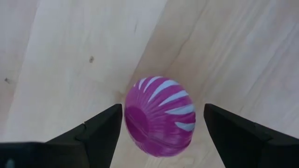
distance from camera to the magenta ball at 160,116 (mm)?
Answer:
Approximately 91 millimetres.
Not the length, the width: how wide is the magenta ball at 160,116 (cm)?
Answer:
Approximately 4.7 centimetres.
